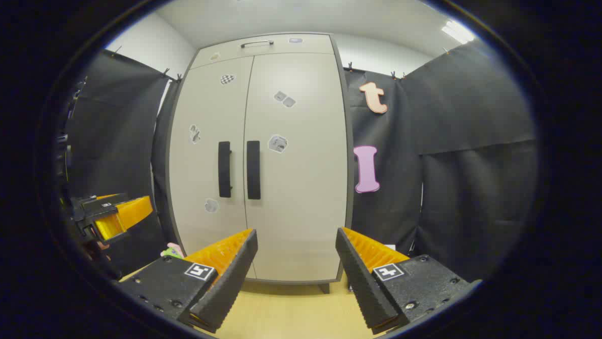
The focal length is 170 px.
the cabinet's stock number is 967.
**Question:** From this vantage point, how far off is the surface at 395,218? Tell me briefly.
**Answer:** Roughly 833 mm.

**Question:** Estimate the distance that separates the tall beige double-door shoe cabinet @ 298,185 and the surface at 252,203. Answer in a sentence.
**Answer:** I get 117 mm.

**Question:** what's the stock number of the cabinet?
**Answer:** the cabinet's stock number is 967.

**Question:** please estimate depth for the tall beige double-door shoe cabinet @ 298,185
Tell me briefly.
**Answer:** Maybe 354 mm.

**Question:** the depth at the surface at 252,203? Tell me briefly.
**Answer:** Close to 355 mm.

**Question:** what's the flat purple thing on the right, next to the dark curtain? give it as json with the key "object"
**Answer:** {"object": "a purple letter i"}

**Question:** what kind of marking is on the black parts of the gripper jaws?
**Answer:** each one has a small black and white square marker on it.

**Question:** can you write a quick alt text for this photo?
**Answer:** a fisheye view of a robot gripper facing a closed pale cabinet with dark curtains on both sides.

